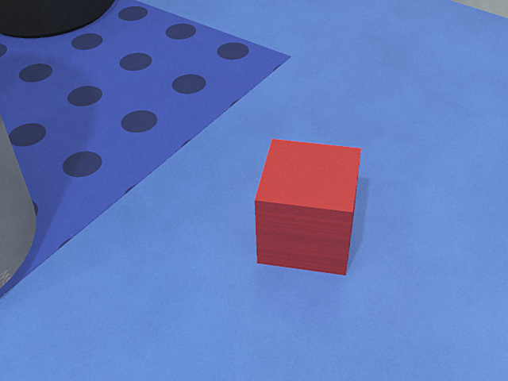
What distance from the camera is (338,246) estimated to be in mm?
220

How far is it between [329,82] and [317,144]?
3.51 inches

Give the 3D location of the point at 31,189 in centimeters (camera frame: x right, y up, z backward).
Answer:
(-8.8, 0.0, -26.5)

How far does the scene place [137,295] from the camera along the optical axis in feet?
0.740

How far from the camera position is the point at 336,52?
33.1 cm

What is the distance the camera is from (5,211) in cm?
21.5

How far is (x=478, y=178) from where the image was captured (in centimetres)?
26.3

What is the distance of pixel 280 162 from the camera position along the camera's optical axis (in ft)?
0.740

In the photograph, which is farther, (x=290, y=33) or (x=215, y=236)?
(x=290, y=33)

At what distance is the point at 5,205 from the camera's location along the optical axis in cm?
21.4

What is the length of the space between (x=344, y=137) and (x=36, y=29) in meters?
0.171

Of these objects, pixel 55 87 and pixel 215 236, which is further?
pixel 55 87

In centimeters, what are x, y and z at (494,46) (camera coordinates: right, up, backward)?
(11.9, 7.1, -33.1)

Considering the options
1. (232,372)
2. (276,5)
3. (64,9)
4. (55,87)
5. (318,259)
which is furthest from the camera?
(276,5)

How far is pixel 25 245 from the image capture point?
0.230 m

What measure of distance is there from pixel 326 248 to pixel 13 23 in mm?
214

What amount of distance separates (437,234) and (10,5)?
0.234 metres
